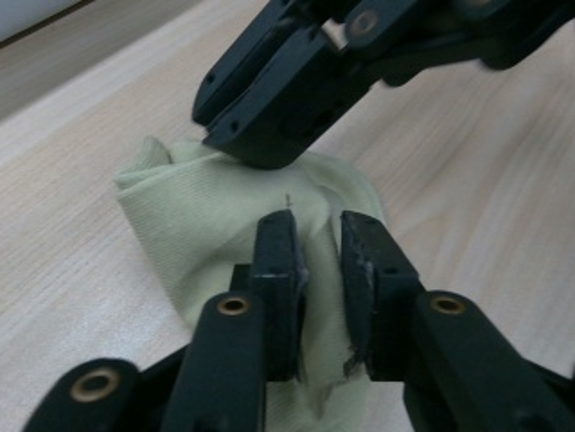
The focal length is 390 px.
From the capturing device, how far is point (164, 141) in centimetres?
14.7

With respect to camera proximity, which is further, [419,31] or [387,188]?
[387,188]

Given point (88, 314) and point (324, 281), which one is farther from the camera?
point (88, 314)

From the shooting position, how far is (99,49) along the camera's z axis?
0.537 ft

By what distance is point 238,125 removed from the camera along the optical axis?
0.09 metres

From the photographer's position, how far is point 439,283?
0.14 meters

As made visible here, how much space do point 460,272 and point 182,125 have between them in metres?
0.12

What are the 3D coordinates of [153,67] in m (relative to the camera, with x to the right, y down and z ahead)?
(-0.056, -0.062, 0.163)

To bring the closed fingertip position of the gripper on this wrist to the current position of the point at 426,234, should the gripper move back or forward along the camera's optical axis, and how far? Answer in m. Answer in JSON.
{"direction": "forward", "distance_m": 0.029}

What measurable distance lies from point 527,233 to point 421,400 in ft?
0.36

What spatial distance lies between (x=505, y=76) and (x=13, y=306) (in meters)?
0.22

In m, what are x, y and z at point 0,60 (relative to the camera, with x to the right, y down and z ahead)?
(-0.115, -0.062, 0.155)

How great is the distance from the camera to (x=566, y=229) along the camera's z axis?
15.0cm

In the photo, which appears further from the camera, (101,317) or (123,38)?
(123,38)

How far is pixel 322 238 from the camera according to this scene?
0.10 m

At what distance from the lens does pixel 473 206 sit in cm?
15.0

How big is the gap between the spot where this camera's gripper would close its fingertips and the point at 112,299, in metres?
0.07

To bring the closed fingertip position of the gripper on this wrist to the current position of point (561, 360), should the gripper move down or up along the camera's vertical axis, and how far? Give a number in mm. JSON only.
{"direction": "down", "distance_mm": 40}

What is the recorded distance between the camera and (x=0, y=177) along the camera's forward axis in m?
0.13

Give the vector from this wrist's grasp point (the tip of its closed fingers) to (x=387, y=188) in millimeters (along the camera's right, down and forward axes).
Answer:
(29, -18, 36)

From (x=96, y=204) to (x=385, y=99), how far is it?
0.12 metres

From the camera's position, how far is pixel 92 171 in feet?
0.45

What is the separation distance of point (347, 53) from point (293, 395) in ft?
0.26

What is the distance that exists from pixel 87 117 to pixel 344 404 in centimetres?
13.4

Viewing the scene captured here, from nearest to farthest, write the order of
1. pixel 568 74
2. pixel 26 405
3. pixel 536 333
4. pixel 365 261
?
pixel 365 261 → pixel 26 405 → pixel 536 333 → pixel 568 74

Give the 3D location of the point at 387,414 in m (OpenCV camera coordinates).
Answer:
(0.025, 0.051, 0.099)

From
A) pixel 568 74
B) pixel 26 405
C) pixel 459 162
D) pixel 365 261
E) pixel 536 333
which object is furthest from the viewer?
pixel 568 74
